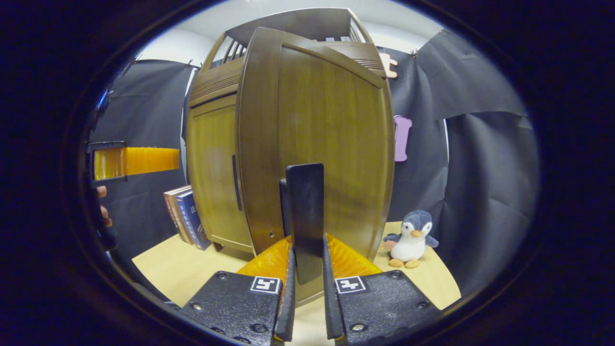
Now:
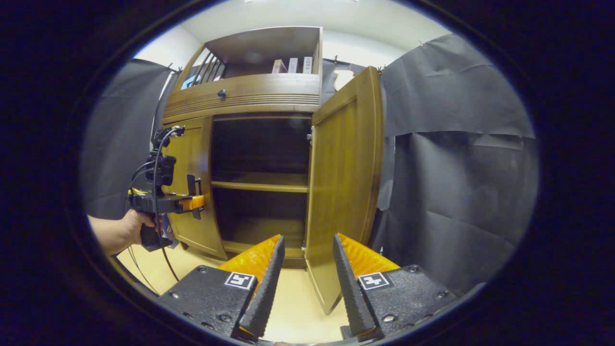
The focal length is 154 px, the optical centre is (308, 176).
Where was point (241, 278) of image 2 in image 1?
on the gripper
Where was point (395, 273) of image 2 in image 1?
on the gripper
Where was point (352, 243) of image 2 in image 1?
on the gripper
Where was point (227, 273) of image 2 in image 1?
on the gripper
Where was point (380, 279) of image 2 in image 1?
on the gripper
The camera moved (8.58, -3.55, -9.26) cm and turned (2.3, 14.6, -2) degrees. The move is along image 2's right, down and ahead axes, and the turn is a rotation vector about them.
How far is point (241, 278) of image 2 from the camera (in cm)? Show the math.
Same point in image 1: it moves with the camera, so can't triangulate
Estimated depth ≈ 5.9 cm
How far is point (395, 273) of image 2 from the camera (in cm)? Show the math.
Same point in image 1: it moves with the camera, so can't triangulate
Estimated depth ≈ 6.0 cm
